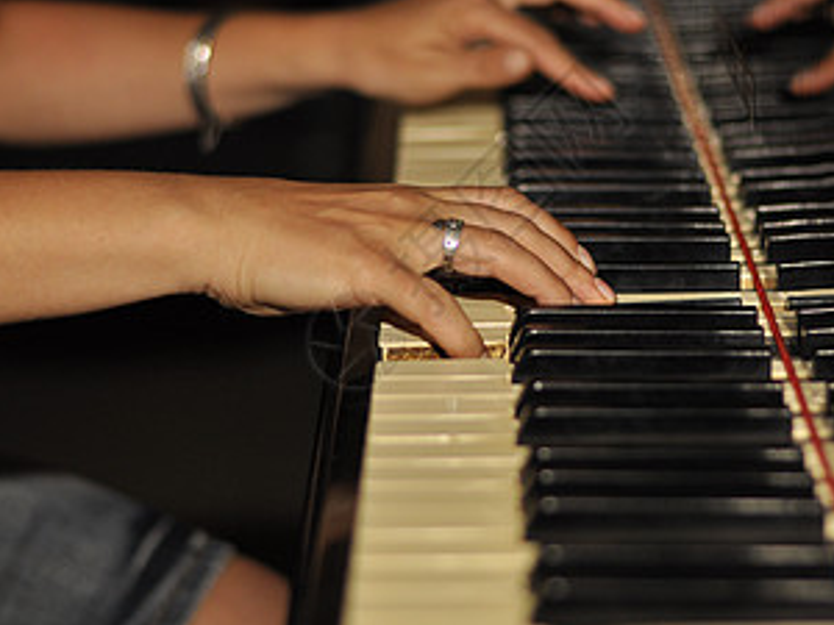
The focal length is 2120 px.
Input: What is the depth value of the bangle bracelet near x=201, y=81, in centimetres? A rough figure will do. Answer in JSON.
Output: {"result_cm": 97}
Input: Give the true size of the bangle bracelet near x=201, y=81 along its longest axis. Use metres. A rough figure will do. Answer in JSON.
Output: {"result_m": 0.06}
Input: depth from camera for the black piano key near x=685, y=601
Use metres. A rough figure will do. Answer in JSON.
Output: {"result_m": 0.62}
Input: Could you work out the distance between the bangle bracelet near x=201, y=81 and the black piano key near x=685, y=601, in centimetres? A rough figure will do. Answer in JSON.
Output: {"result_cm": 44}
